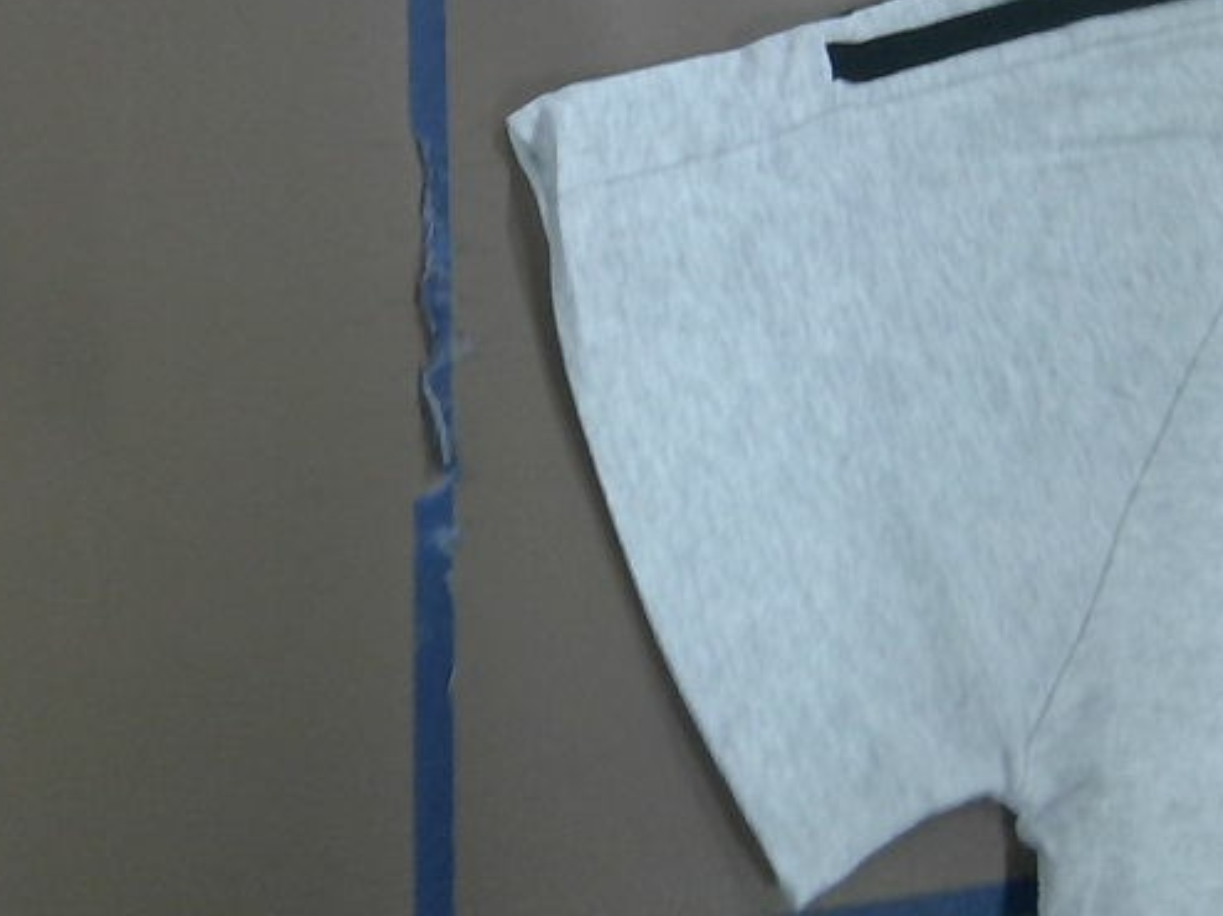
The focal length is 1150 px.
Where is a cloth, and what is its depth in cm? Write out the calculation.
Pixel: (892, 258)
Opposite edges: (872, 6), (872, 850)
Apparent span = 850 - 6 = 844 px
Physical span ~ 23.5 cm
Distance from the camera = focal length * physical span / apparent span = 1150 * 23.5 / 844 = 32.0 cm
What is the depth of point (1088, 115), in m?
0.35
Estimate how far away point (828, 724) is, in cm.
30.7
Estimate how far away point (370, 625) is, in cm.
28.1
